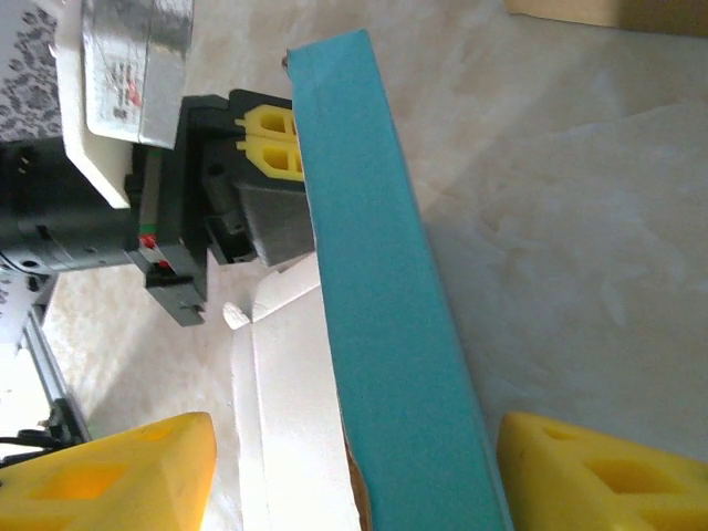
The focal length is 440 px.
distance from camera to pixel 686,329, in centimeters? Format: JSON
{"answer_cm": 16.6}
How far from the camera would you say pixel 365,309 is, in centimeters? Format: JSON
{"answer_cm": 9.3}
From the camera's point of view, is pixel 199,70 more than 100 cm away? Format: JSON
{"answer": false}
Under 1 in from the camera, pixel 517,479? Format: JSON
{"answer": false}
